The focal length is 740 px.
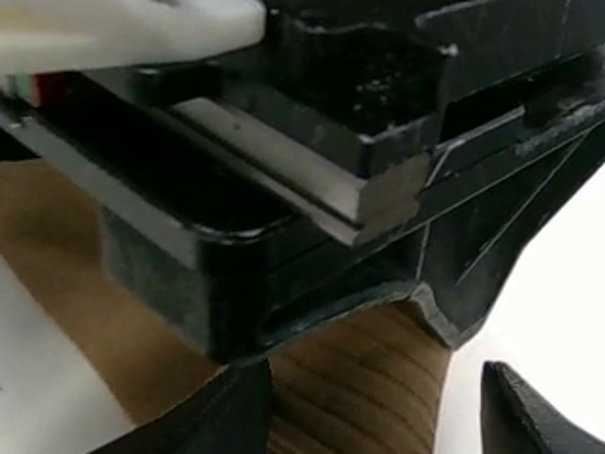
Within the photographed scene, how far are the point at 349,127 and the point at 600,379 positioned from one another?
199 millimetres

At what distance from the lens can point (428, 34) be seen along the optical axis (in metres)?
0.070

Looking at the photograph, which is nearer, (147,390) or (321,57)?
(321,57)

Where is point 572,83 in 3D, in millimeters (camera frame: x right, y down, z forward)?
(43, -23, 116)

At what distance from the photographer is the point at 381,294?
3.84 inches

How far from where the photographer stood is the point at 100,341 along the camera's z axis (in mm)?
168

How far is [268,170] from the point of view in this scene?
70 millimetres

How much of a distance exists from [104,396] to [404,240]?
98 millimetres

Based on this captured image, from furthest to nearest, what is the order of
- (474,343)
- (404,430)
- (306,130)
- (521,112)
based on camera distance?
1. (474,343)
2. (404,430)
3. (521,112)
4. (306,130)

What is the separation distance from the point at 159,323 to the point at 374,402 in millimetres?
52

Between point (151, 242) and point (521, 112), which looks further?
point (521, 112)

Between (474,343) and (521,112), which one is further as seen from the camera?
(474,343)

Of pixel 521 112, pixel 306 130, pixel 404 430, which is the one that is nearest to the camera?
pixel 306 130

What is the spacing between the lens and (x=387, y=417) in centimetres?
15.5

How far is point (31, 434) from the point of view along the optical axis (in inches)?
6.35

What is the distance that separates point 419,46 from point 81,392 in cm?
13.0

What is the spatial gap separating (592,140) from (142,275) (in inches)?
3.61

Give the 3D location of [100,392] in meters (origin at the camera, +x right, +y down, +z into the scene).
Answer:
(-0.045, 0.037, 0.169)

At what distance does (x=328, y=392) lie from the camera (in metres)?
0.156

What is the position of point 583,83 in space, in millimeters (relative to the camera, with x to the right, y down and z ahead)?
(46, -23, 117)

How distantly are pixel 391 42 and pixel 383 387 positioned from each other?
10.6 cm

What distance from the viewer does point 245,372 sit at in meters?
0.134

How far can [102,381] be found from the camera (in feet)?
0.558
